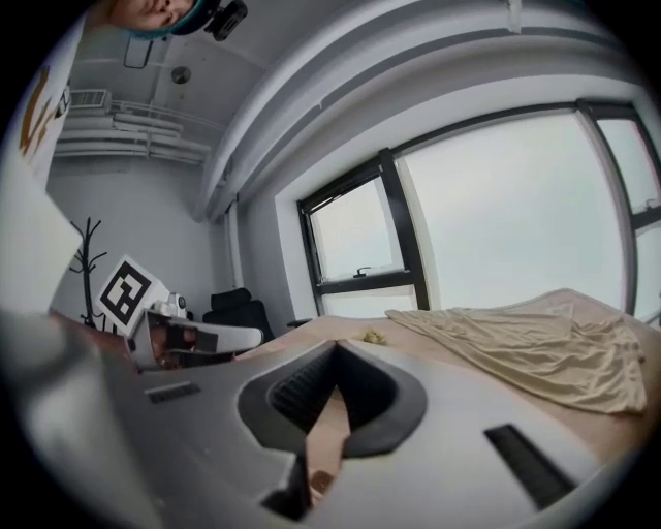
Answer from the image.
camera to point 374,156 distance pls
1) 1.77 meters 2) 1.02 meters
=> 2
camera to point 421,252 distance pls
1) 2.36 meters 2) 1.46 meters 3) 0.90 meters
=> 3
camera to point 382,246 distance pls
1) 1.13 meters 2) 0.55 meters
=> 1
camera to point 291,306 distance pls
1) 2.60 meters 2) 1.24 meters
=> 2
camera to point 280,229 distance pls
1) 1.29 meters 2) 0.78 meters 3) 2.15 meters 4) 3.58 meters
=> 1
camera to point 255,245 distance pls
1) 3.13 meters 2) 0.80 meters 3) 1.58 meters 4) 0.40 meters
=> 3
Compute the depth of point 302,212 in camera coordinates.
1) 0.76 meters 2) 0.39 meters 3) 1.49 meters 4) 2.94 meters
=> 3
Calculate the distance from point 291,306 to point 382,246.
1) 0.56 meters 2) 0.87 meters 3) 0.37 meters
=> 2
